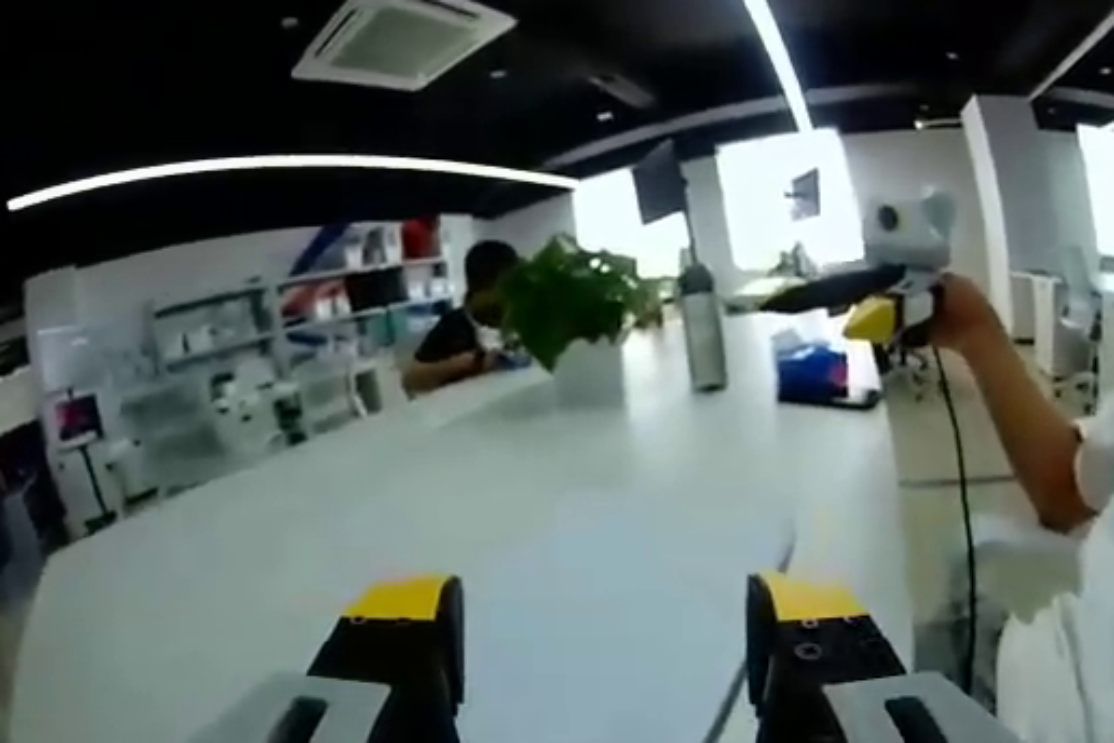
Operator: Looking at the picture, what's the actual width of the potted plant at pixel <571, 301>?
Robot: roughly 0.242 metres
